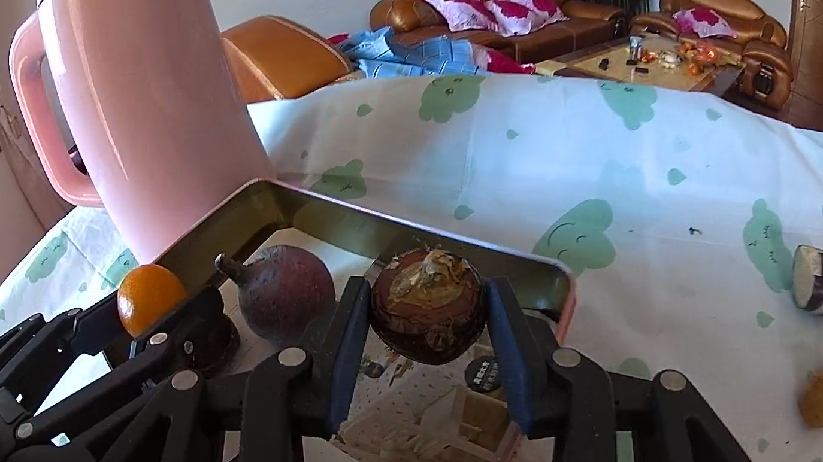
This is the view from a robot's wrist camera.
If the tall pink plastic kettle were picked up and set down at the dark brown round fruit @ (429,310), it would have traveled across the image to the right.
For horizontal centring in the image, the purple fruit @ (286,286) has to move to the right.
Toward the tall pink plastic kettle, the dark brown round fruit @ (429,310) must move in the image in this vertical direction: up.
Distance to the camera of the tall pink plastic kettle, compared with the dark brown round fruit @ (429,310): farther.
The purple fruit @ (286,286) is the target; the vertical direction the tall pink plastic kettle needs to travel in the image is down.
